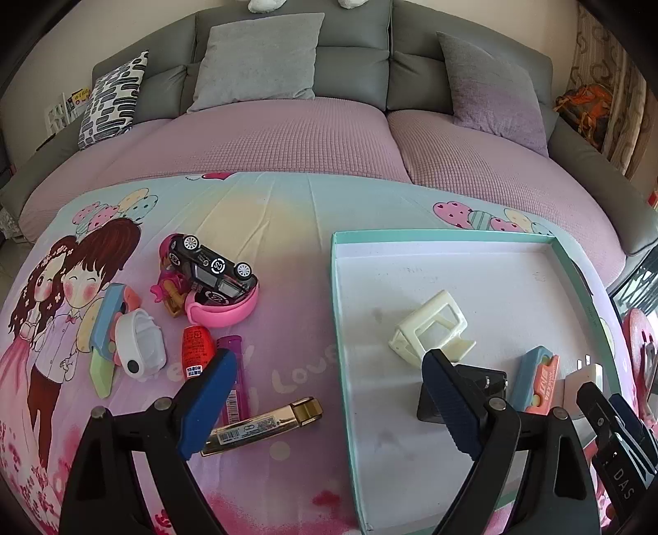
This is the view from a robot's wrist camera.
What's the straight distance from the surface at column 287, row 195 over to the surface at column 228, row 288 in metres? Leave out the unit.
0.162
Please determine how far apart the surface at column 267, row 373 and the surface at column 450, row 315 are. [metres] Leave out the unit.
0.138
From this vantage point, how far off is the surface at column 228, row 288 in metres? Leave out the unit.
0.166
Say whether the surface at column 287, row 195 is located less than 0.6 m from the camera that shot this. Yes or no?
yes
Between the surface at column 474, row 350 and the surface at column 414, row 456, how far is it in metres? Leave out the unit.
0.095
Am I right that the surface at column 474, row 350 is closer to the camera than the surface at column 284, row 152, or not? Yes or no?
yes
